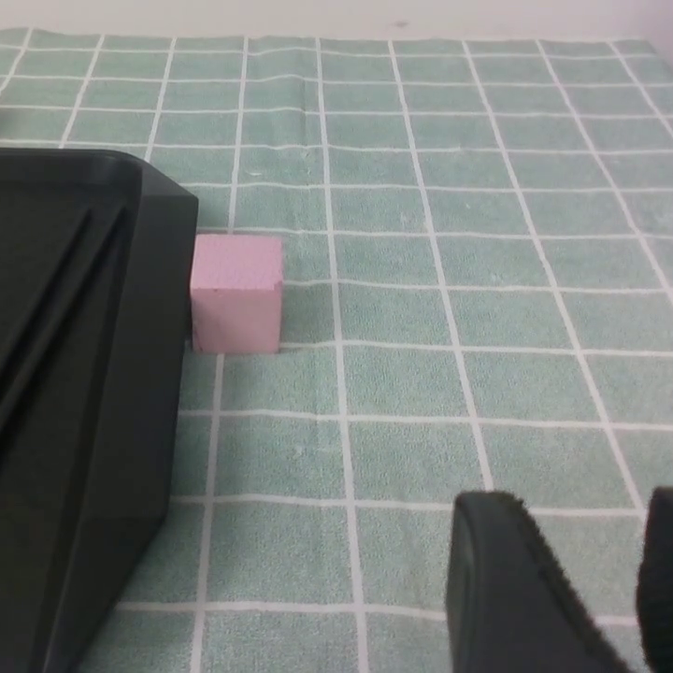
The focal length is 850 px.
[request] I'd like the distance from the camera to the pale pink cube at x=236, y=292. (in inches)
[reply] ~13.2 in.
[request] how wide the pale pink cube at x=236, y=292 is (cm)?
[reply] ~3.6 cm.
